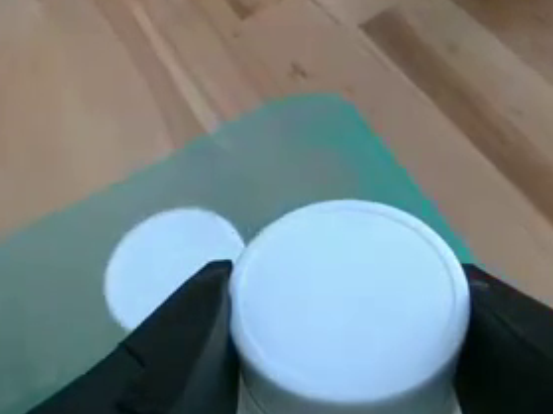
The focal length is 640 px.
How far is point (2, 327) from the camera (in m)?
0.238
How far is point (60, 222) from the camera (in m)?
0.264
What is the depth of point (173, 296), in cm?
9.0
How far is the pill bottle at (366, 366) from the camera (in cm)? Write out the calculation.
Real size ~ 2.9 cm
Edge pixels: (242, 366), (454, 366)
Size in the image = 454 - 242 = 212 px
Distance = focal length * real size / size in the image = 640 * 2.9 / 212 = 8.8 cm
